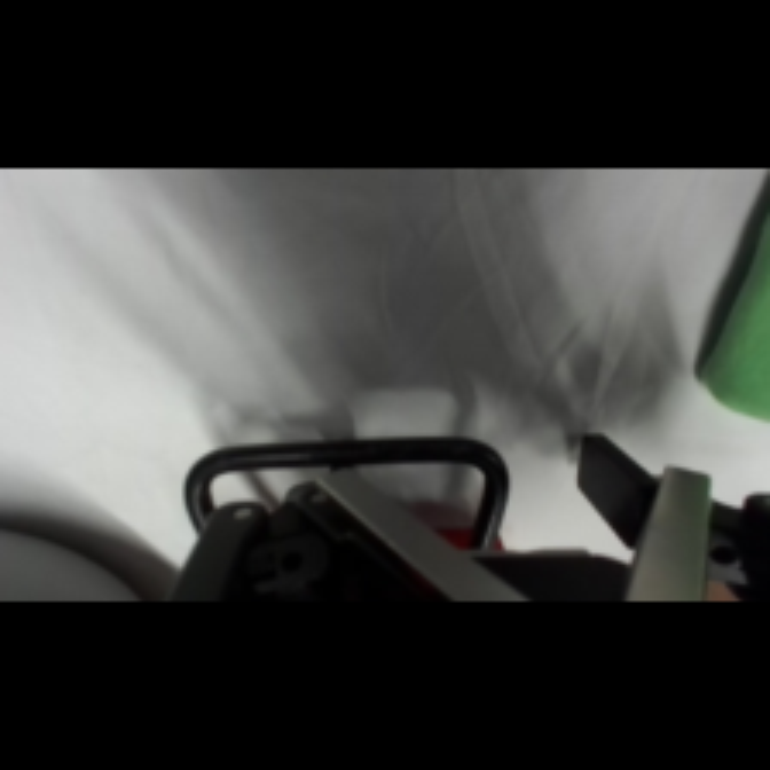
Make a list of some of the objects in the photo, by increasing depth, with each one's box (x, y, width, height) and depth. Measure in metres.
green cloth: [701, 220, 69, 199], 0.132 m
black metal handle: [186, 440, 323, 110], 0.148 m

